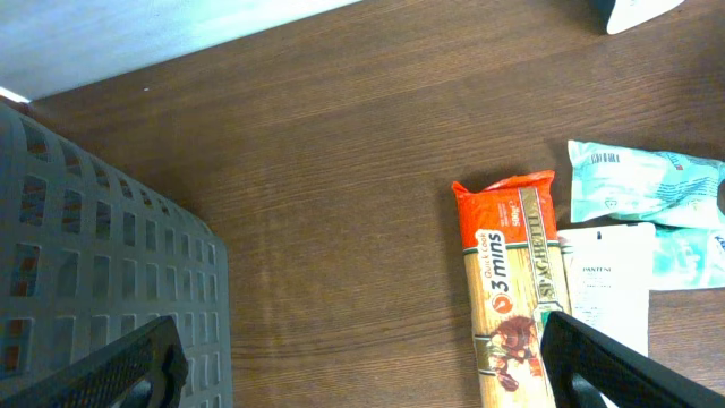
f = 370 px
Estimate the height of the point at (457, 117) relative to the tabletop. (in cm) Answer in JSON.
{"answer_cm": 0.0}

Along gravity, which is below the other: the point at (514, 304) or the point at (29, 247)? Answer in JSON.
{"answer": "point at (514, 304)"}

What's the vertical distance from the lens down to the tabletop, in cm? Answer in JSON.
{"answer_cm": 38.1}

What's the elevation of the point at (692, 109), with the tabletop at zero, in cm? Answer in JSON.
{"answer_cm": 0.0}

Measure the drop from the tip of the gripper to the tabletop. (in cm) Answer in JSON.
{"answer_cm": 28.3}

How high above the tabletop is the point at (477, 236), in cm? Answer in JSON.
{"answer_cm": 3.4}

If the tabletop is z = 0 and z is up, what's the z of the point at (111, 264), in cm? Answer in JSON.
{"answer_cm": 19.0}

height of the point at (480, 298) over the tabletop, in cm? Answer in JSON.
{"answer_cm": 3.1}

